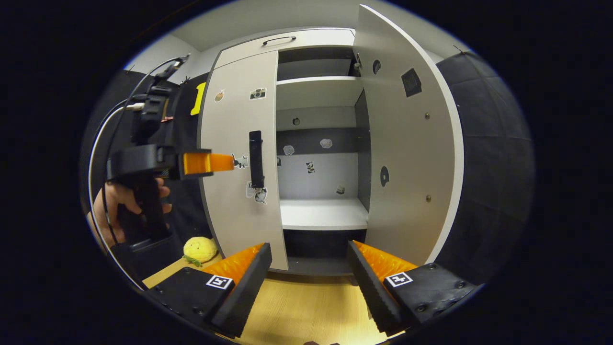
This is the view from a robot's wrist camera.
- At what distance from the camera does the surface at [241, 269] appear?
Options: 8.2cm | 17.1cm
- 8.2cm
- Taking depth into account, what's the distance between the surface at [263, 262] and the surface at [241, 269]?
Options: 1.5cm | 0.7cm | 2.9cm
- 2.9cm
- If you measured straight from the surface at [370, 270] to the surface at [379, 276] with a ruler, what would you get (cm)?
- 1.2cm
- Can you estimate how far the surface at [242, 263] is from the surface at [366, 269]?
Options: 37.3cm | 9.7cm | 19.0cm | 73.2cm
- 9.7cm
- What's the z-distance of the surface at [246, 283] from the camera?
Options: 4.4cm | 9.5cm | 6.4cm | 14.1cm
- 6.4cm
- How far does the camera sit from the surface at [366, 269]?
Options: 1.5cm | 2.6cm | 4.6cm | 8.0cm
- 8.0cm
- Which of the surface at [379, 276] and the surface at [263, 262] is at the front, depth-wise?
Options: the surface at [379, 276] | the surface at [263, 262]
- the surface at [379, 276]
